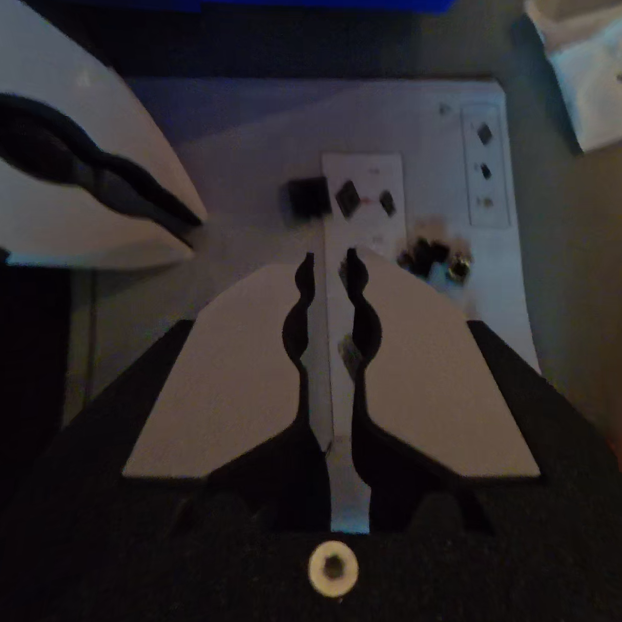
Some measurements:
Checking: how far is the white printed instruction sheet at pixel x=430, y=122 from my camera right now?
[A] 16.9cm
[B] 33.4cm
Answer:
[A]
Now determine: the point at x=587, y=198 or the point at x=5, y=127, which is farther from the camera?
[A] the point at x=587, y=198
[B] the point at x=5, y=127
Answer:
[A]
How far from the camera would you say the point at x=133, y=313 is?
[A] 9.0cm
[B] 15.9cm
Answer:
[B]
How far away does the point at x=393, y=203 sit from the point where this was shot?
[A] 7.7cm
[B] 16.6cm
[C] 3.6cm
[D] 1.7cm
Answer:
[B]
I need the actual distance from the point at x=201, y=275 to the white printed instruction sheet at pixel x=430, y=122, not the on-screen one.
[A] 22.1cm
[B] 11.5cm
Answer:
[B]
